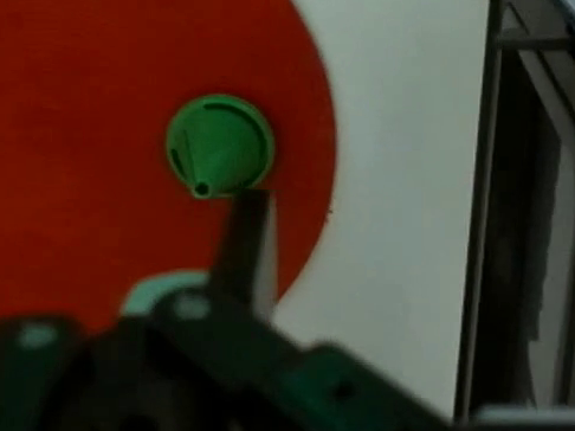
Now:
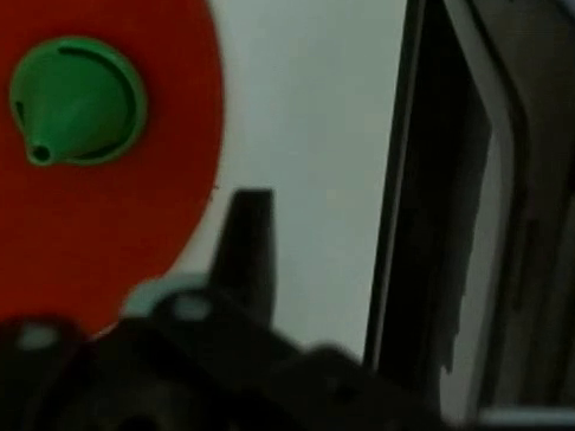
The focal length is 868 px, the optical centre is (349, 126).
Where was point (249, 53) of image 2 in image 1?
[356, 101]
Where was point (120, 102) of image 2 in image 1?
[255, 144]
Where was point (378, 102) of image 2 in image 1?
[463, 135]
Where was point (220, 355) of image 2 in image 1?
on the gripper
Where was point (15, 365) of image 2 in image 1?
on the gripper
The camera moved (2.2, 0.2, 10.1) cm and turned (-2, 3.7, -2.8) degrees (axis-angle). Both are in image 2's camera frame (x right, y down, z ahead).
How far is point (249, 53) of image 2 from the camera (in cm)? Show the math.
Same point in image 1: (356, 101)
Lens distortion: small
With the camera's turn undone = (356, 101) rotated by (2, -3.7, 2.8) degrees = (302, 70)
Disparity in x = 302 - 249 = 53 px
Pixels from centre = 302 - 349 = -47 px
Depth = (focal length * move right - pixels from centre * move ahead) / disparity = (868 * 2.2 - (-47) * 10.1) / 53 = (1909.6 - (-474.7)) / 53 = 2384.3 / 53 = 45.0 cm
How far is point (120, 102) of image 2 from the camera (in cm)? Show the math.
Same point in image 1: (255, 144)
Lens distortion: small
With the camera's turn undone = (255, 144) rotated by (2, -3.7, 2.8) degrees = (198, 108)
Disparity in x = 198 - 120 = 78 px
Pixels from centre = 198 - 349 = -151 px
Depth = (focal length * move right - pixels from centre * move ahead) / disparity = (868 * 2.2 - (-151) * 10.1) / 78 = (1909.6 - (-1525.1)) / 78 = 3434.7 / 78 = 44.0 cm
